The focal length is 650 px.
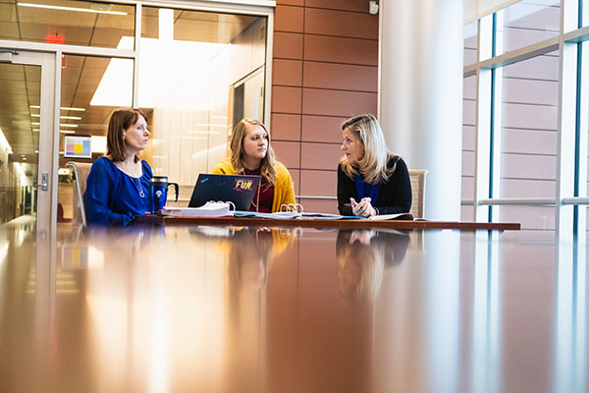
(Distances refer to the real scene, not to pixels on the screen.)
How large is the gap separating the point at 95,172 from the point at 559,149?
4269 millimetres

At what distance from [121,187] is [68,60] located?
11.7ft

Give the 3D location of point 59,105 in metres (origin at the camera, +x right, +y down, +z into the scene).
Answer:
(-2.19, -0.84, 6.03)

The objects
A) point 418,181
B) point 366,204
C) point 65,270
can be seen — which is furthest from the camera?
point 418,181

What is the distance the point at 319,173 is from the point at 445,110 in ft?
5.54

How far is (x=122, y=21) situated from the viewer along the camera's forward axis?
6180 millimetres

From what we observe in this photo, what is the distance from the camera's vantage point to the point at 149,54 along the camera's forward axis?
6.23 m

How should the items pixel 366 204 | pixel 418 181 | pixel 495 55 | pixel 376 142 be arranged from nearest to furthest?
pixel 366 204
pixel 376 142
pixel 418 181
pixel 495 55

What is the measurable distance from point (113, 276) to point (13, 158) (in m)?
6.01

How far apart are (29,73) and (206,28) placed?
1.71 m

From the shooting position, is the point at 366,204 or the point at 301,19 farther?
the point at 301,19

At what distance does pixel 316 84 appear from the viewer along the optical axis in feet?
21.7

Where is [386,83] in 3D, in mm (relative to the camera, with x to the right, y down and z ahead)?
(756, -933, 5340)

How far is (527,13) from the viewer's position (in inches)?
249

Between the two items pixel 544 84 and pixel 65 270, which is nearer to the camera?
pixel 65 270

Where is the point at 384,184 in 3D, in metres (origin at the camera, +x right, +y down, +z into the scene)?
(0.46, -0.06, 3.31)

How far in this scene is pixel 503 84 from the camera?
692 centimetres

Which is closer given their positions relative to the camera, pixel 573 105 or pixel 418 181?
pixel 418 181

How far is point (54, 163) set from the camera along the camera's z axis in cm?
593

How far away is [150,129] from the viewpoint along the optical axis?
241 inches

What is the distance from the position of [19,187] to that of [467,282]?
6.05 m

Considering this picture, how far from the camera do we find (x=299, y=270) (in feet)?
1.39

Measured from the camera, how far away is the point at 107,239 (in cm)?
83
